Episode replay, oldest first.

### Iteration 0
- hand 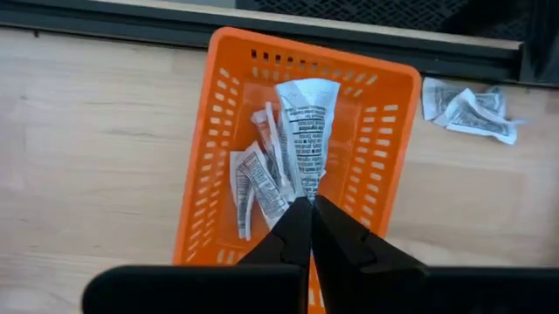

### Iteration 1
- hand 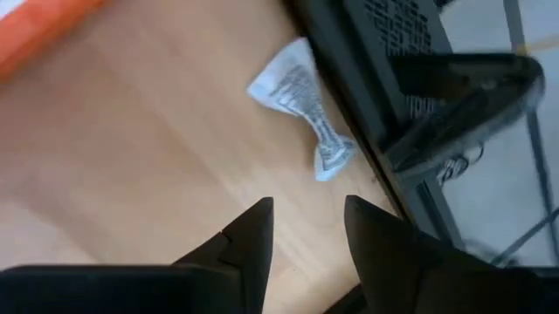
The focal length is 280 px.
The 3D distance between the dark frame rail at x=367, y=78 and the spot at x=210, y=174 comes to 7.2 cm.
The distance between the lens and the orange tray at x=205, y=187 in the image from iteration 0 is 17.0 cm.
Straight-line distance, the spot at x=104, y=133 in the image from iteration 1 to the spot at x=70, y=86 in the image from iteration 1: 1.8 cm.
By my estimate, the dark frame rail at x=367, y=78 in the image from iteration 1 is 10.6 cm from the camera.
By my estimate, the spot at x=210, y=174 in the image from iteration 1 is 11.7 cm from the camera.
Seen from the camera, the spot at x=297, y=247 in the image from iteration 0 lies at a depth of 6.6 cm.
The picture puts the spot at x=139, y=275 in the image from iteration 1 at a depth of 3.5 cm.
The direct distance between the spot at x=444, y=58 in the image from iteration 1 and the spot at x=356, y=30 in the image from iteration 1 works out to 5.9 cm.
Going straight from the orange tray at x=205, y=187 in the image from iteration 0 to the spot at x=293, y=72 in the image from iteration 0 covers 8.8 cm.
